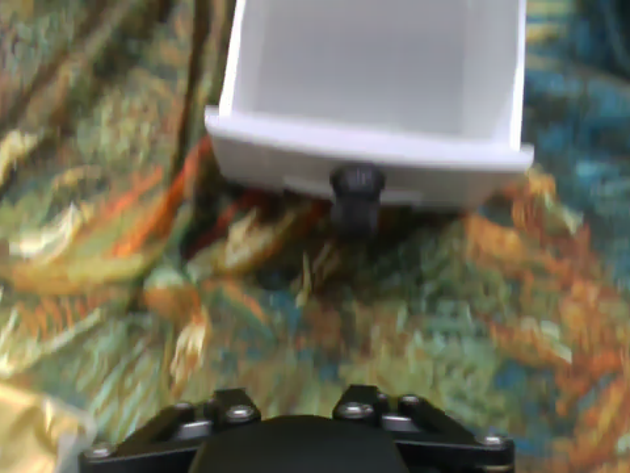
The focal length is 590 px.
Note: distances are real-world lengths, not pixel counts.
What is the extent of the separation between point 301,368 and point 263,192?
0.116 m

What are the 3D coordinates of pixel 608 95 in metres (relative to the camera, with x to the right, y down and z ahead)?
(0.205, -0.099, 0.418)

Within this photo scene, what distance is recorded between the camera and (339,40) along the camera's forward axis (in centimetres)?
42.4

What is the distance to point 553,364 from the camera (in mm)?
373

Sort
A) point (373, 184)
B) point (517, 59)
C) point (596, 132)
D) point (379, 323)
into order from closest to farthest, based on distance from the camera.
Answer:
1. point (373, 184)
2. point (517, 59)
3. point (379, 323)
4. point (596, 132)

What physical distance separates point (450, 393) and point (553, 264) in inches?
4.30

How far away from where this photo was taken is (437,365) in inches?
14.53

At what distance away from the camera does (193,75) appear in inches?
16.09

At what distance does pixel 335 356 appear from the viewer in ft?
1.204

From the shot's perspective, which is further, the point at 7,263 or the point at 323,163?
the point at 7,263

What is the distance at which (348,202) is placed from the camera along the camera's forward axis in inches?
12.40

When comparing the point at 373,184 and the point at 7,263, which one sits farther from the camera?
the point at 7,263

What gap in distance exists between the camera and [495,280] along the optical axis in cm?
38.5

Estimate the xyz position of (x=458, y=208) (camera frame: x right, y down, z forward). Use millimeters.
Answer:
(94, -18, 388)

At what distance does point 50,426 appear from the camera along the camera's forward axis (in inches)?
11.68

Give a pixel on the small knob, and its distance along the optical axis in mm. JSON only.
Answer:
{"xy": [357, 180], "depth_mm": 306}

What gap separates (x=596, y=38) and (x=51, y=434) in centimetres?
44.0

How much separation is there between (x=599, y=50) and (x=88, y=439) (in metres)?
0.427
